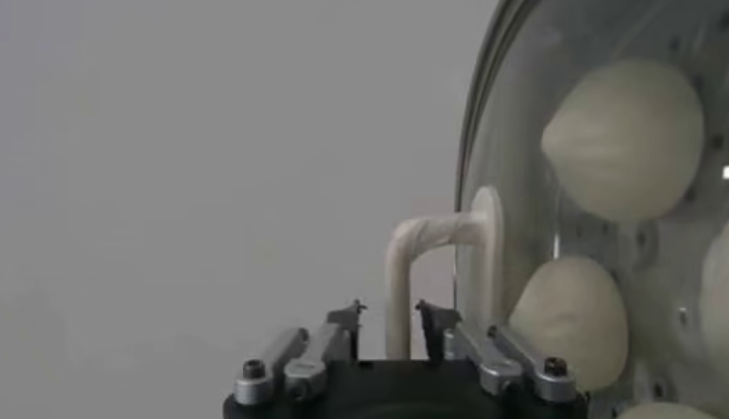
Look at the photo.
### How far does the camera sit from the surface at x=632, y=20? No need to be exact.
approx. 21 cm

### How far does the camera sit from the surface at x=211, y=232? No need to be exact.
approx. 49 cm

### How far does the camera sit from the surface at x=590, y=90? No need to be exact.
approx. 22 cm

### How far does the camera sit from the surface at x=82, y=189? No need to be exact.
approx. 48 cm

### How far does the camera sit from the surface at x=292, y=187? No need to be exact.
approx. 51 cm

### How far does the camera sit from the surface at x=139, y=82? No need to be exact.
approx. 50 cm

